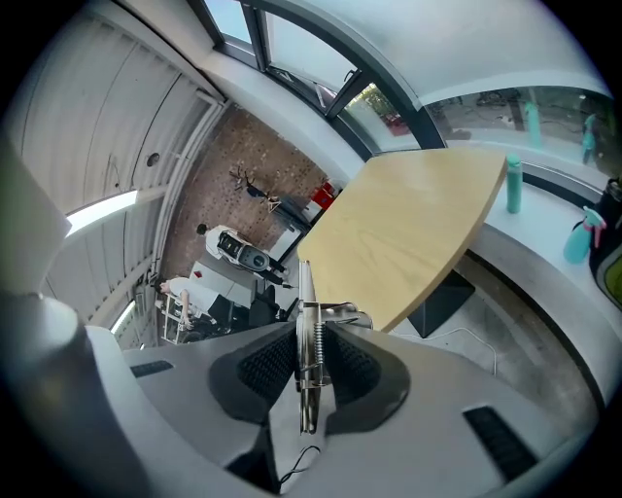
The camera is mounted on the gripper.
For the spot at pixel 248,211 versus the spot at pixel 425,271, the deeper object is the spot at pixel 248,211.
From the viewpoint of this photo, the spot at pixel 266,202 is 2.4 m away.
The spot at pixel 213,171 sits 2.2 m from the camera.
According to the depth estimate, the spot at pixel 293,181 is 2.6 m from the camera.
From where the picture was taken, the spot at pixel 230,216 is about 2.7 m away.
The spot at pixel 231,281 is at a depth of 2.7 m.
